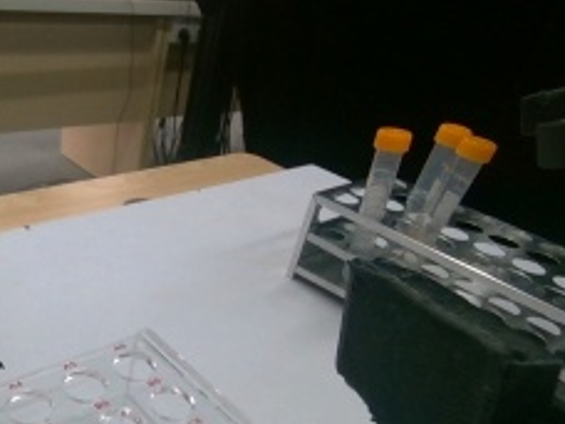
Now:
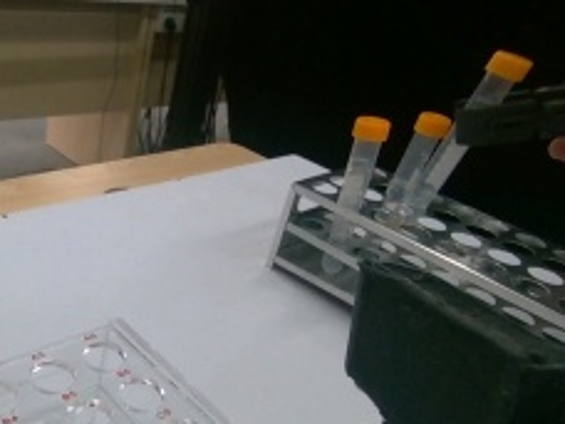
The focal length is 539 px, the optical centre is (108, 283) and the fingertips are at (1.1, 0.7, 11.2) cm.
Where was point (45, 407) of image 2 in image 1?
[78, 416]
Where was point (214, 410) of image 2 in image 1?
[243, 419]
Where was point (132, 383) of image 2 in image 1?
[162, 392]
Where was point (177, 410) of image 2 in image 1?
[207, 419]
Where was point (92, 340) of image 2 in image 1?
[122, 350]
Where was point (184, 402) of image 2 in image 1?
[214, 411]
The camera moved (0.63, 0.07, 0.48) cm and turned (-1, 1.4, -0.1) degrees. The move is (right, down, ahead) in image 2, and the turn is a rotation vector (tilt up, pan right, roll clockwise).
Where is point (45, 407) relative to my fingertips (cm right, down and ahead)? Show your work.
Match in image 1: (78, 416)
Lens distortion: small
Corrected for the turn = (78, 416) rotated by (1, -1.4, 0.1) degrees = (65, 406)
Disparity in x = 65 − 45 = 20 px
Pixels from centre = 65 − 108 = -43 px
Depth = (focal length × move right − pixels from centre × move ahead) ÷ disparity = (539 × 0.63 − (-43) × 0.48) ÷ 20 = (339.57 − (-20.64)) ÷ 20 = 360.21 ÷ 20 = 18.0 cm
Right of the camera = (x − centre x) × depth ÷ focal length = (45 − 108) × 18.0 ÷ 539 = -2.1 cm
Down from the camera = (y − centre y) × depth ÷ focal length = (407 − 283) × 18.0 ÷ 539 = 4.1 cm
Offset = (right, down, depth) − fingertips = (-2.1, 4.1, 18.0) − (1.1, 0.7, 11.2) = (-3.2, 3.4, 6.8) cm
Between the fingers? no
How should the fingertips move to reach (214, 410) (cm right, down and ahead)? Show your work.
Match in image 1: (243, 419)
Lens distortion: small
Corrected for the turn = (243, 419) rotated by (1, -1.4, 0.1) degrees = (228, 409)
Disparity in x = 228 − 214 = 14 px
Pixels from centre = 228 − 108 = 120 px
Depth = (focal length × move right − pixels from centre × move ahead) ÷ disparity = (539 × 0.63 − 120 × 0.48) ÷ 14 = (339.57 − 57.6) ÷ 14 = 281.97 ÷ 14 = 20.1 cm
Right of the camera = (x − centre x) × depth ÷ focal length = (214 − 108) × 20.1 ÷ 539 = 4.0 cm
Down from the camera = (y − centre y) × depth ÷ focal length = (410 − 283) × 20.1 ÷ 539 = 4.7 cm
Offset = (right, down, depth) − fingertips = (4.0, 4.7, 20.1) − (1.1, 0.7, 11.2) = (2.9, 4.0, 8.9) cm
Between the fingers? no
